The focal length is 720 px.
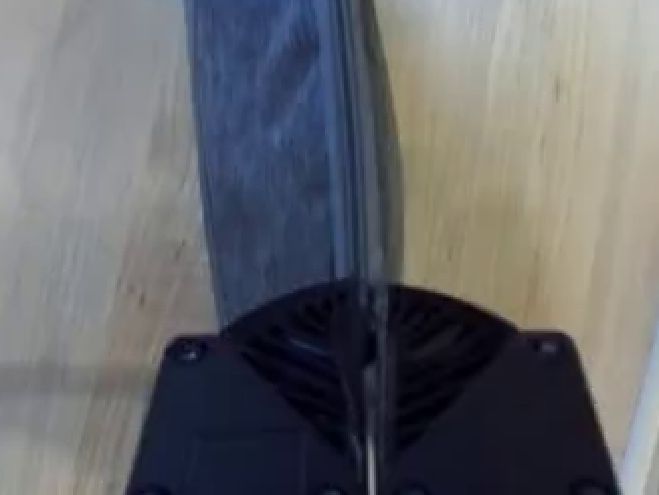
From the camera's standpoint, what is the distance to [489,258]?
0.36 metres

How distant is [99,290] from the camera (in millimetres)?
312

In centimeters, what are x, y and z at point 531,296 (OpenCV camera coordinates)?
(10.2, 2.5, 36.1)

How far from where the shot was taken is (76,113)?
31.6 centimetres

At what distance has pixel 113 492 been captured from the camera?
12.03 inches

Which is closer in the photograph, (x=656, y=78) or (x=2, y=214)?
(x=2, y=214)

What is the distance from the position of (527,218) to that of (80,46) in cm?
22.5

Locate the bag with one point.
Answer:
(287, 111)

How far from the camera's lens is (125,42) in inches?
12.74

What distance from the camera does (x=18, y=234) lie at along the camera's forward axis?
1.004 feet

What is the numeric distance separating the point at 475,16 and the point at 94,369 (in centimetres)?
24.9

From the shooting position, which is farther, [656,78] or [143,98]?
[656,78]

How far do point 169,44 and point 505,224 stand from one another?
18.1 centimetres

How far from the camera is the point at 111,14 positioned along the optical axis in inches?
12.72

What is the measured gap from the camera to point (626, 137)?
1.257ft

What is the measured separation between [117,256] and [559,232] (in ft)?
0.71

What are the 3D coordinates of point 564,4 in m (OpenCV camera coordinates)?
(0.125, -0.129, 0.380)
